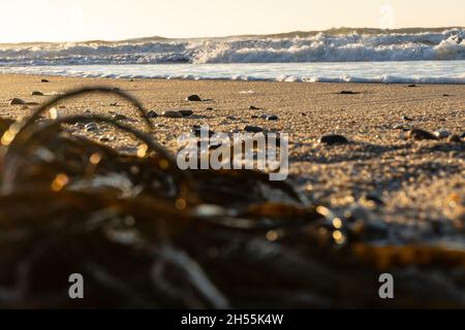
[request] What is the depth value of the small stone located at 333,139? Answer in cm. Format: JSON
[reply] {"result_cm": 154.1}
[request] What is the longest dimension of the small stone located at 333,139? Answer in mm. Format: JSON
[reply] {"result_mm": 45}
